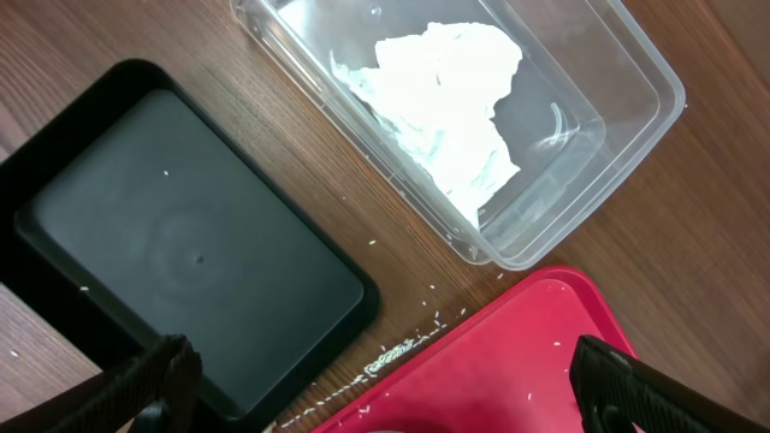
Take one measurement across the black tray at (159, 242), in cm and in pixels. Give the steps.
Actual size ≈ 28.0 cm
Edge pixels: (39, 132), (298, 393)
Apparent size = √((298 - 39)² + (393 - 132)²) = 368 px
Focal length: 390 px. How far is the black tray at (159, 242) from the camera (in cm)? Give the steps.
Depth = focal length × actual size / apparent size = 390 × 28.0 / 368 = 29.7 cm
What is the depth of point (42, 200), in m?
0.307
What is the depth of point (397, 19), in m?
0.341
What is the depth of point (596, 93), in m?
0.350
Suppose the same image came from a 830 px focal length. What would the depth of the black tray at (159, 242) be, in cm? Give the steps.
Depth = focal length × actual size / apparent size = 830 × 28.0 / 368 = 63.2 cm
